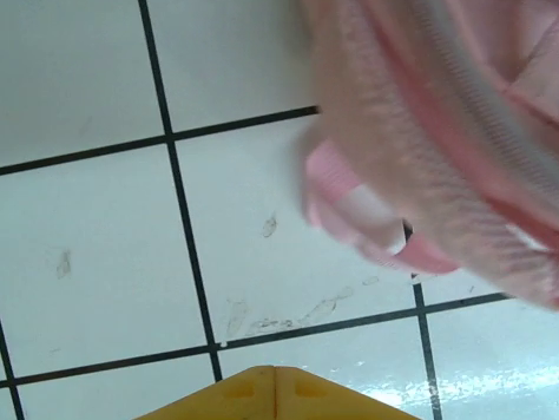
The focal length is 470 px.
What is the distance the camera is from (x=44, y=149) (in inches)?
8.29

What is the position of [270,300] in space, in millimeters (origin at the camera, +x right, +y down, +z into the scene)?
(-4, 42, 217)

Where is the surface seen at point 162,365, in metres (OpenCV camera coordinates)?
(-0.056, 0.074, 0.218)

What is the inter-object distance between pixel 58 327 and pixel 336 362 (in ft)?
0.438

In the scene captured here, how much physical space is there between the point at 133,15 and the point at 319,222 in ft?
0.408

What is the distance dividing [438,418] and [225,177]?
0.153 meters

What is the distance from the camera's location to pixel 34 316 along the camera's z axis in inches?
8.50

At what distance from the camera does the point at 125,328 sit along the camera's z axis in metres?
0.217

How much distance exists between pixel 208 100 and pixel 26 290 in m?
0.124

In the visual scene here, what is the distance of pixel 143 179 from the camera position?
0.697ft

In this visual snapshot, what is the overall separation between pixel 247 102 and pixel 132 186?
65 millimetres

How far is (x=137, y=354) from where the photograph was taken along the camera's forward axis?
218mm

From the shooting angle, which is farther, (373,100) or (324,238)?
(324,238)

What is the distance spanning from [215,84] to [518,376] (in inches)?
7.75

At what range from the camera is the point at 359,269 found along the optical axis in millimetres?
217

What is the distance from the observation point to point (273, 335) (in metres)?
0.218

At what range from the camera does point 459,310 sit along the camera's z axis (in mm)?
219

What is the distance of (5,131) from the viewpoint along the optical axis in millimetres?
210

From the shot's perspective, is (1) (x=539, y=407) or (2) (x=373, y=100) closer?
(2) (x=373, y=100)

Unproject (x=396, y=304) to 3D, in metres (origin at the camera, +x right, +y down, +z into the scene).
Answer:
(0.055, 0.044, 0.218)

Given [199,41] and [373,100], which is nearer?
[373,100]
